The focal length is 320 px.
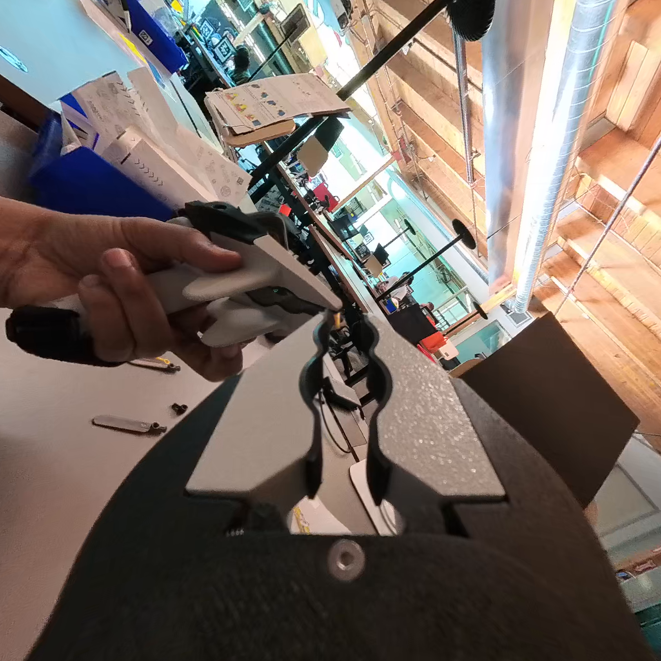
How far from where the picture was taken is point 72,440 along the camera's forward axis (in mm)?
261

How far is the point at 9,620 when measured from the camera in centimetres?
17.9

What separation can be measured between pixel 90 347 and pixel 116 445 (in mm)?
148

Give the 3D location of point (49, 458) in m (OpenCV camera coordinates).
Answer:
(-0.206, 0.095, 0.241)

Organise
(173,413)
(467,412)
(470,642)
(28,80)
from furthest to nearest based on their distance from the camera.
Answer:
(28,80) → (173,413) → (467,412) → (470,642)

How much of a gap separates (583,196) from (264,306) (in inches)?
201.57

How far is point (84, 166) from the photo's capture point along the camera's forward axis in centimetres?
36.5

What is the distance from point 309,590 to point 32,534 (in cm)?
26.4

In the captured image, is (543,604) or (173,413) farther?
(173,413)

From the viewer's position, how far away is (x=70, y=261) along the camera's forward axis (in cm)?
19.5

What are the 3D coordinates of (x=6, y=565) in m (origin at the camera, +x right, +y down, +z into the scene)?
(-0.190, 0.139, 0.191)

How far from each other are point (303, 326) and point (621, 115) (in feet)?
13.886

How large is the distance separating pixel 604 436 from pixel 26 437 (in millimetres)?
818

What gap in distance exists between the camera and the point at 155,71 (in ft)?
4.068

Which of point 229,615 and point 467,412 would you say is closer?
point 229,615

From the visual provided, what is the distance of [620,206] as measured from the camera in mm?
2626

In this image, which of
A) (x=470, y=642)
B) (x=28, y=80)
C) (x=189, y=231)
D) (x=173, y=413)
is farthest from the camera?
(x=28, y=80)

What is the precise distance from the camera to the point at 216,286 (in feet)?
0.542

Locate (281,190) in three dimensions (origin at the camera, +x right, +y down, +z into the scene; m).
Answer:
(-0.413, -1.198, 2.790)

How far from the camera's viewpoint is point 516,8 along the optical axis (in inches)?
81.22

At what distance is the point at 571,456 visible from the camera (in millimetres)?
529

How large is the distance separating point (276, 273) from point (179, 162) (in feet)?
1.221

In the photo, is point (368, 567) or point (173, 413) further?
point (173, 413)
